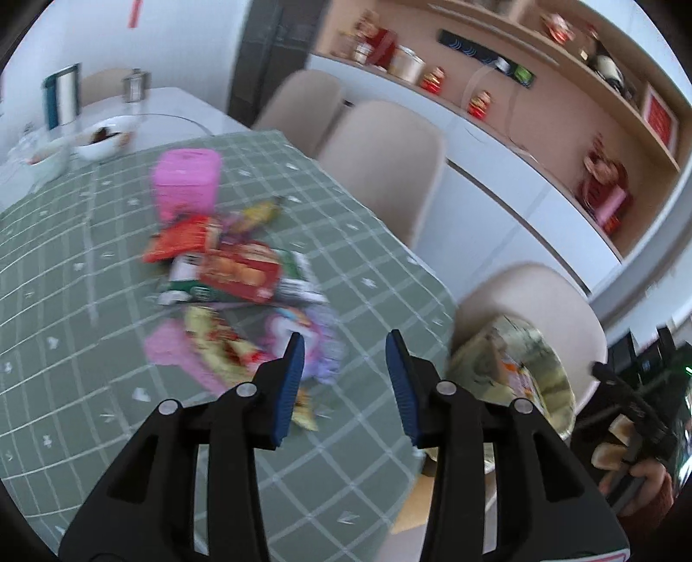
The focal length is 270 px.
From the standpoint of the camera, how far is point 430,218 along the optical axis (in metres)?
1.052

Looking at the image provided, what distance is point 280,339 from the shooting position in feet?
0.721

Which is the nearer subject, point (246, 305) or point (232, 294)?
point (232, 294)

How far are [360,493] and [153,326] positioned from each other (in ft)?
0.840

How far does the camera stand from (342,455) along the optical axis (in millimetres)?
201

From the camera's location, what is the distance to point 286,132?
1.001m

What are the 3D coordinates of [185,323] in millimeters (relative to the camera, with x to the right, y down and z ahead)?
(-160, 48, 231)

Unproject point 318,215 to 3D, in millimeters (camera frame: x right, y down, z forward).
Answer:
(-39, -95, 405)

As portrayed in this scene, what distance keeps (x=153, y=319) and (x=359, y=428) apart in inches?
9.21

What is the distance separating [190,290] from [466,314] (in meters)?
0.373

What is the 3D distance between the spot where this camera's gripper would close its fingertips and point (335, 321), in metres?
0.164

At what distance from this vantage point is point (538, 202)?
725 mm

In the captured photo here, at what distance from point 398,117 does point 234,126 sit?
53.3 centimetres

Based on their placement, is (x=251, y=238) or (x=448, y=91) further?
(x=448, y=91)

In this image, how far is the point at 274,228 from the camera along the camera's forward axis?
35.6cm

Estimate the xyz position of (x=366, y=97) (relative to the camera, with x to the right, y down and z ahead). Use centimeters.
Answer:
(9.9, -78.1, 97.2)

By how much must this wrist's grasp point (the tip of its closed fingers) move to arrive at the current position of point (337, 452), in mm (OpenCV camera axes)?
(-6, 125, 71)

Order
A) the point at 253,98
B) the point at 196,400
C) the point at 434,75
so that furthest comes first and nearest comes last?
the point at 253,98 > the point at 434,75 > the point at 196,400

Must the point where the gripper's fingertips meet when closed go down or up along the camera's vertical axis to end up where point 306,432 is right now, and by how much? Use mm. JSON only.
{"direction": "down", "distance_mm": 105}

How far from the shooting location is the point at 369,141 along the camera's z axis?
81.7 cm

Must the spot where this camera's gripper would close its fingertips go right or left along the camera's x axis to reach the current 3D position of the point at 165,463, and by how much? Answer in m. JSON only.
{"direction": "left", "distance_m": 0.044}

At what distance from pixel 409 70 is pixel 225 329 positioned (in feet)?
4.205

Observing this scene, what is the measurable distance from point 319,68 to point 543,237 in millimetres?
1267

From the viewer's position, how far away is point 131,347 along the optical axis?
192mm

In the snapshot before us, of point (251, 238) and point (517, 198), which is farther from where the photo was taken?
point (517, 198)

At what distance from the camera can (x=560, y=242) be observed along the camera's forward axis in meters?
0.719

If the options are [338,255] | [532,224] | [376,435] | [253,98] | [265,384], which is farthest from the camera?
[253,98]
